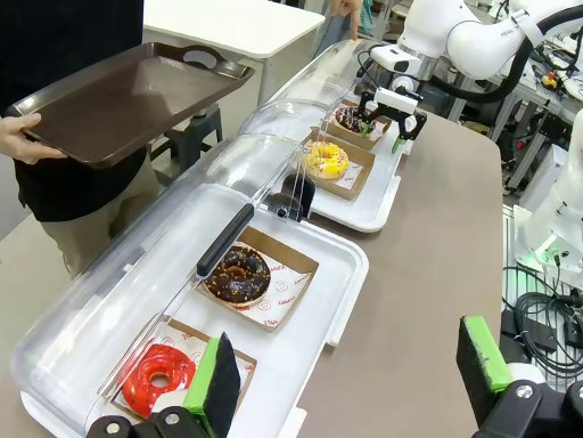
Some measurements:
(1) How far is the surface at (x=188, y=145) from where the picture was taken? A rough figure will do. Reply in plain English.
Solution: From the viewpoint of this photo, the surface at (x=188, y=145) is 174 cm away.
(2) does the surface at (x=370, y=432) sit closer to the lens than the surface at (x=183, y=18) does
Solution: yes
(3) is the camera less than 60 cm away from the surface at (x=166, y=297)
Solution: yes
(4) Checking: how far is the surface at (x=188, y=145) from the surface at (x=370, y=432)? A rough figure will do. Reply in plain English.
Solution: Going straight from the surface at (x=188, y=145) to the surface at (x=370, y=432) covers 151 cm.
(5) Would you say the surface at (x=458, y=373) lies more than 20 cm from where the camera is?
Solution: yes
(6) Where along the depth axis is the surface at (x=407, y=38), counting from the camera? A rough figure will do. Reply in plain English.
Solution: The surface at (x=407, y=38) sits 70 cm from the camera.
